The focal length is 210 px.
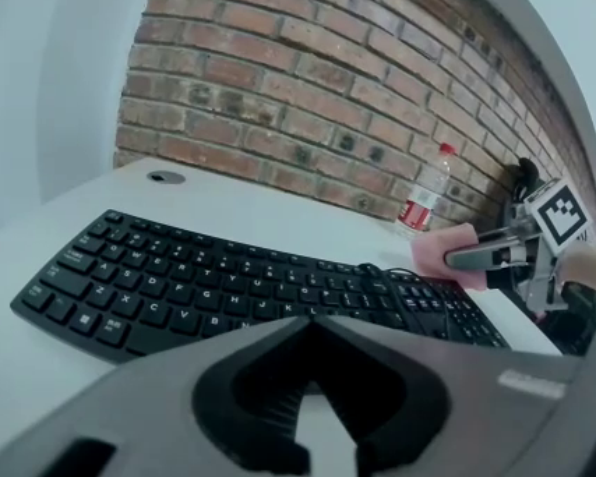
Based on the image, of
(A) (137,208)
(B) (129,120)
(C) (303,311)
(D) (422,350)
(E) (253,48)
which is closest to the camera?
(D) (422,350)

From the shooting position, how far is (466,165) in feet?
1.572

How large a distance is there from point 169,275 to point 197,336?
5.3cm

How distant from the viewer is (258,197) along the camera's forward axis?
391mm

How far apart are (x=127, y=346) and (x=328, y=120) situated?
1.512 feet

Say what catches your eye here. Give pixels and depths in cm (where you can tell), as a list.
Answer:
- black keyboard (218,288): 14.7 cm
- clear water bottle (423,197)

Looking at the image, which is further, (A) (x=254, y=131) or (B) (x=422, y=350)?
(A) (x=254, y=131)

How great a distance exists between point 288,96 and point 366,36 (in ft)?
0.713

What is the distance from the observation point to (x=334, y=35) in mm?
308

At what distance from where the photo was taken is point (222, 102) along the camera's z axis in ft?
1.176

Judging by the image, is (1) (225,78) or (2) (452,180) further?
(2) (452,180)

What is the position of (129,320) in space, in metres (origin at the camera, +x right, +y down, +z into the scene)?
(-0.097, 0.049, 0.102)

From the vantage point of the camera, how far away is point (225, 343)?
7.8 cm

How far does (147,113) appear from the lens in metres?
0.346

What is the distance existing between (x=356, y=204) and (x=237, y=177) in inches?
11.35

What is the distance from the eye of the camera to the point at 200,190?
0.335 metres

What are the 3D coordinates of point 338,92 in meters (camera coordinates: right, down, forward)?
(0.082, -0.301, 0.370)

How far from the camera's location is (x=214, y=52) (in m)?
0.305
